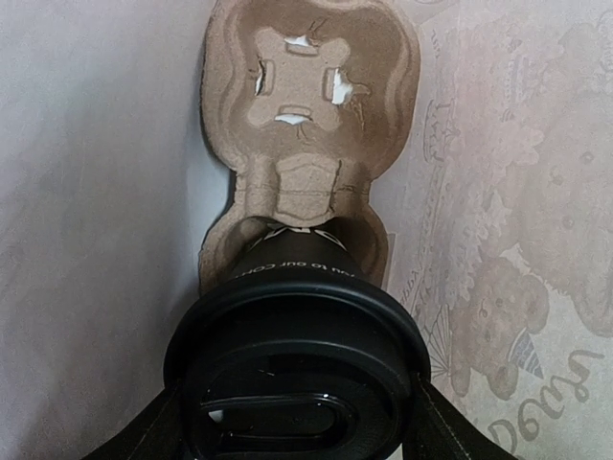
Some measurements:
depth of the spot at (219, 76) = 4.4 inches
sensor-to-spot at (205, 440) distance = 3.0 inches
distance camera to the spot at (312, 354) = 2.6 inches
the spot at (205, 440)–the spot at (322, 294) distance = 2.1 inches
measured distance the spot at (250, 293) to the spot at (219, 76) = 3.3 inches
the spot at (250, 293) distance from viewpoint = 3.0 inches
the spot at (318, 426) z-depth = 3.0 inches
